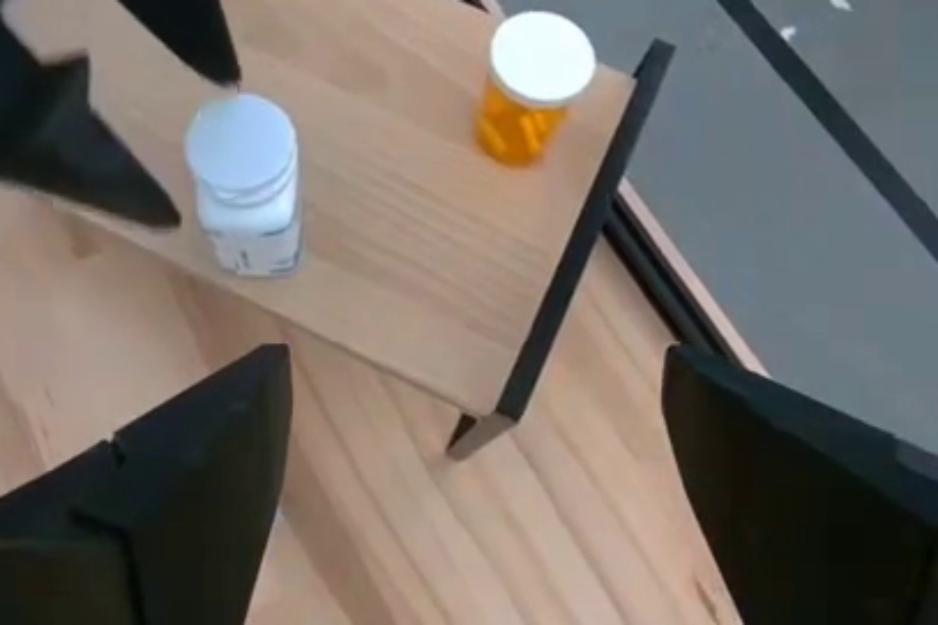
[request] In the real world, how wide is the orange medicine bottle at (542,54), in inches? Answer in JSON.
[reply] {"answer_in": 1.5}
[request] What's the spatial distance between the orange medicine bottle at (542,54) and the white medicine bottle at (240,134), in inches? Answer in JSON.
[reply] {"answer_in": 5.2}
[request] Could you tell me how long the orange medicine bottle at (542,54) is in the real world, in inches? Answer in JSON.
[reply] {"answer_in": 2.9}
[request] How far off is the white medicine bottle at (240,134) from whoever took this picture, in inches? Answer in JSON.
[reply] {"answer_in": 10.6}
